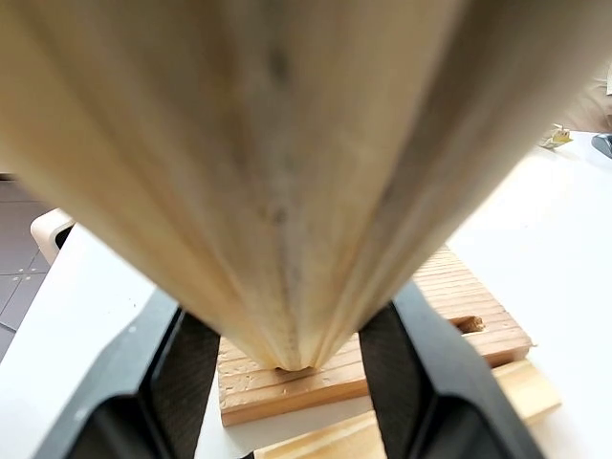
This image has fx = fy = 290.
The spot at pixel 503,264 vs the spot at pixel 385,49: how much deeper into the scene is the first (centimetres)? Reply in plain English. How much farther the spot at pixel 503,264 is than the spot at pixel 385,49 from the camera: 27.9 cm.
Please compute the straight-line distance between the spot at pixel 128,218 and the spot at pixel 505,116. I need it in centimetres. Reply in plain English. A straight line from the spot at pixel 128,218 to the spot at pixel 505,116 would be 5.5 cm long.
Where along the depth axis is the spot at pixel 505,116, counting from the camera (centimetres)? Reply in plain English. In camera coordinates, the spot at pixel 505,116 has a depth of 3.9 cm.
